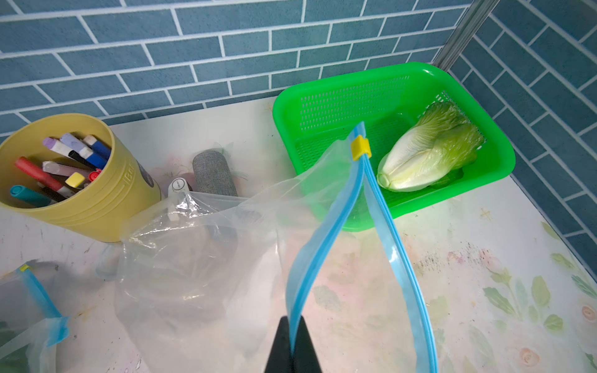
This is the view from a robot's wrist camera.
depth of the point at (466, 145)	35.1 centimeters
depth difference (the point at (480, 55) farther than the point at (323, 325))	19.7 centimeters
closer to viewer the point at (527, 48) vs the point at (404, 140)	The point at (404, 140)
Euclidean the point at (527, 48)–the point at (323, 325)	65.6 centimeters
